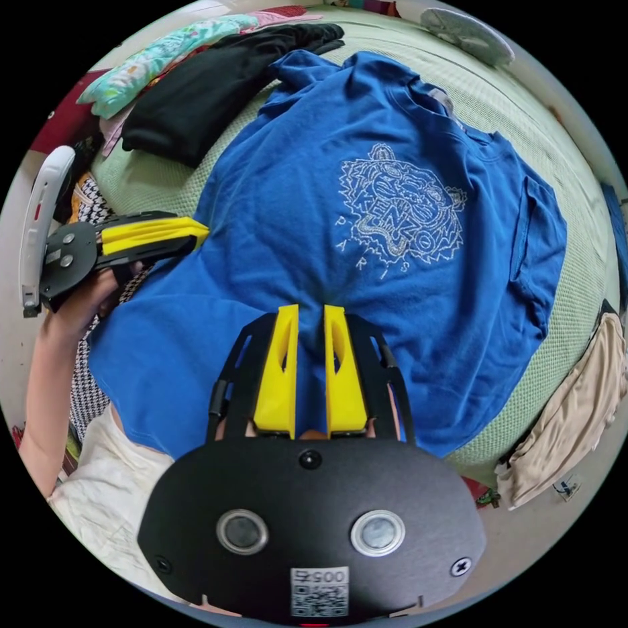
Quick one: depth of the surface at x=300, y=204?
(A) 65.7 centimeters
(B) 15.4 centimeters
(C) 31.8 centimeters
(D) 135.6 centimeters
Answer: B
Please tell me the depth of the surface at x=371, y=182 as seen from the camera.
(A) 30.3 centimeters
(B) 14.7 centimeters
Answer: B
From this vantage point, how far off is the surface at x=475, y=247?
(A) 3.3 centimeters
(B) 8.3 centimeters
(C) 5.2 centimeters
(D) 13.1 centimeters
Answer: D
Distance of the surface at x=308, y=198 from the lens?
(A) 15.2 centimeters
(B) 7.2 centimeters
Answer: A
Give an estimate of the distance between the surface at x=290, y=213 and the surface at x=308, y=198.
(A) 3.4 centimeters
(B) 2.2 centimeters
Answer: B
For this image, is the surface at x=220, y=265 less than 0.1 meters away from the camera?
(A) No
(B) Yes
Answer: A
